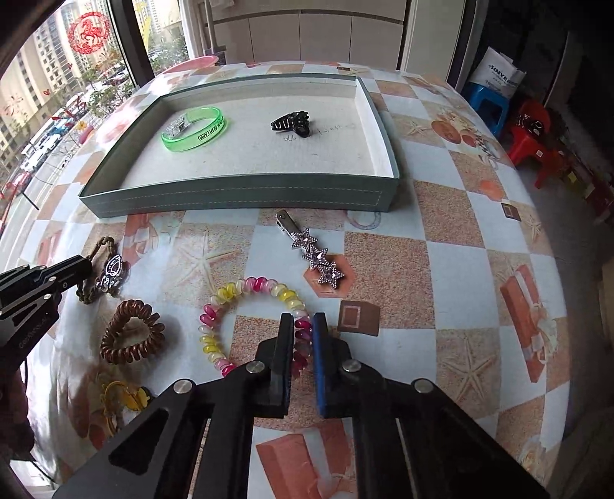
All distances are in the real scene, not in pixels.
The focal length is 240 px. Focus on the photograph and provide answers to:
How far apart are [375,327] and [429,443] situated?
0.309 ft

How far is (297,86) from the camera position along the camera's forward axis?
0.813 feet

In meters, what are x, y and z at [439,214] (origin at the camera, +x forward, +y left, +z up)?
(0.170, -0.116, 0.040)

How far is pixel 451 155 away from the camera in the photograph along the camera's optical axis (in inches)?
8.07

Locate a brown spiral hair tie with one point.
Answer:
(132,332)

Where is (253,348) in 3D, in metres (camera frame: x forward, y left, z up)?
(0.130, 0.028, -0.050)

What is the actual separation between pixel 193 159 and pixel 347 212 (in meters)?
0.158

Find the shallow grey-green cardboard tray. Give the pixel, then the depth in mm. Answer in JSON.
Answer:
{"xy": [238, 199], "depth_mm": 164}

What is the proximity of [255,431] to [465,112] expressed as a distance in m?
0.483

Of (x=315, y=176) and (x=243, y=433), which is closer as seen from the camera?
(x=243, y=433)

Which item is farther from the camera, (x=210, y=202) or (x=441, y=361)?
(x=210, y=202)

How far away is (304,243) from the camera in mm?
153

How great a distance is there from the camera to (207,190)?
0.153m

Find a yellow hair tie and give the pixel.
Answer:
(122, 397)

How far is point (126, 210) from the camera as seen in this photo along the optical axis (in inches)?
6.77

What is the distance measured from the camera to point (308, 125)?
8.08 inches

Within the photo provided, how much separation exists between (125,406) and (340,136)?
298 millimetres

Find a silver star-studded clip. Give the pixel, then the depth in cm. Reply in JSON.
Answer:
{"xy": [312, 249], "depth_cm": 15.0}

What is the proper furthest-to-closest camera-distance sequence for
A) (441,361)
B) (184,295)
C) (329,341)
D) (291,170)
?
1. (291,170)
2. (184,295)
3. (441,361)
4. (329,341)

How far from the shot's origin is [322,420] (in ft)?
0.363

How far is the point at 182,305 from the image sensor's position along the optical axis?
0.142 m

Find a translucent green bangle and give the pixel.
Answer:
(193, 128)
